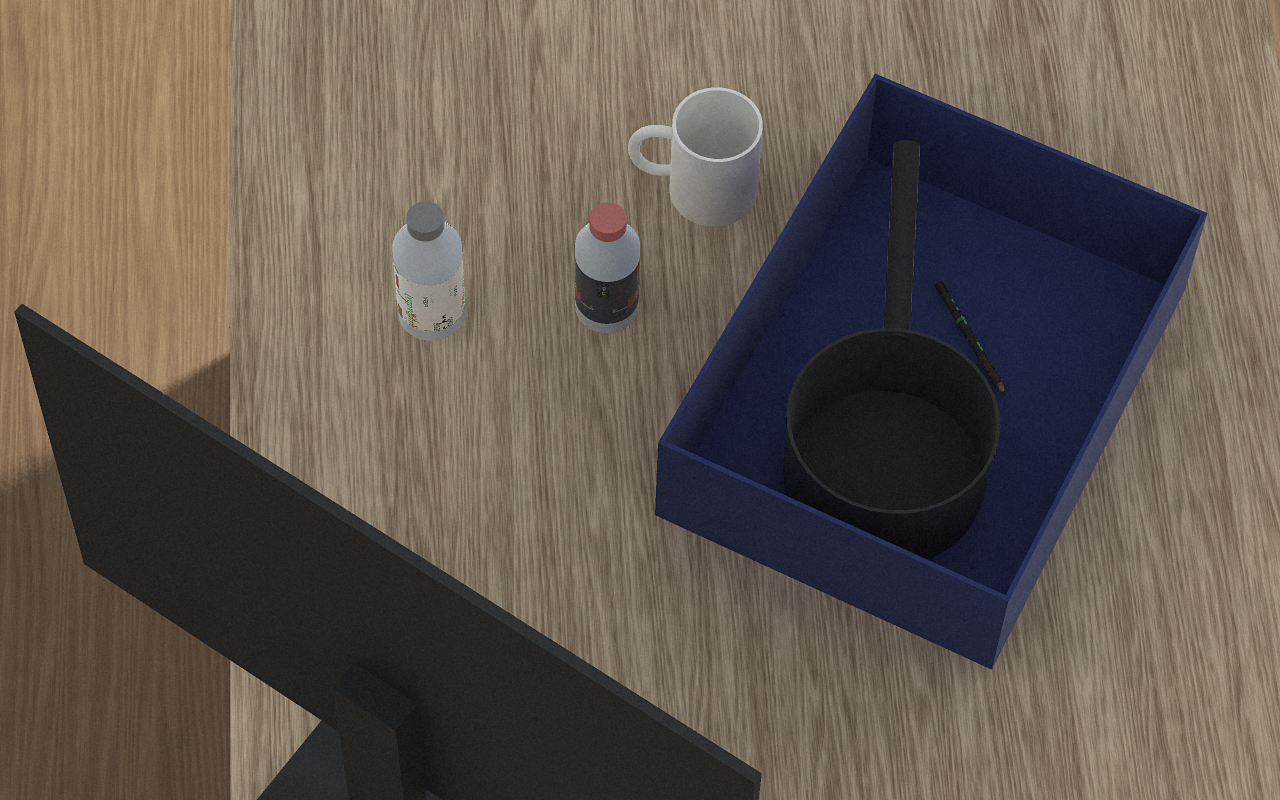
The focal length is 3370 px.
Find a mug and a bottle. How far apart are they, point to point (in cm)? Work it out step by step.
Mug: pixel (709, 156), depth ≈ 291.3 cm
Bottle: pixel (429, 274), depth ≈ 273.2 cm
Gap in the image plane ≈ 25.5 cm
Depth gap = 291.3 - 273.2 = 18.1 cm
Total distance = sqrt(gap in the image plane^2 + depth gap^2) = sqrt(25.5^2 + 18.1^2) = 31.3 cm
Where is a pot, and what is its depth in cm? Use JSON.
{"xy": [893, 414], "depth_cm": 278.3}
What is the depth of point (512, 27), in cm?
298.4
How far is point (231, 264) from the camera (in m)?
2.855
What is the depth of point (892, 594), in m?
2.653
